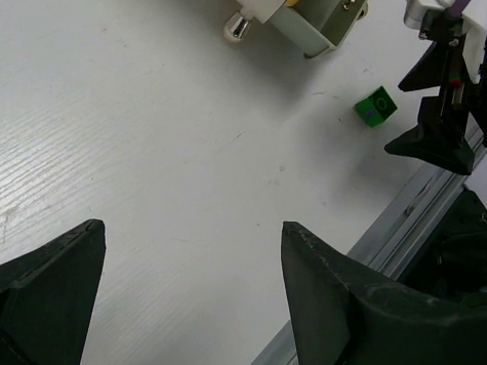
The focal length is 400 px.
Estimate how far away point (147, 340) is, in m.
0.299
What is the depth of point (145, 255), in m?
0.314
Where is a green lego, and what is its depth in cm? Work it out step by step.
Position in the image: (375, 108)
Edge pixels: (362, 118), (390, 98)
Apparent span = √((390 − 362)² + (118 − 98)²) = 34 px
Actual span ≈ 3.9 cm
Distance = focal length × actual span ÷ apparent span = 400 × 3.9 ÷ 34 = 45.9 cm
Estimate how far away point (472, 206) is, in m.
0.479
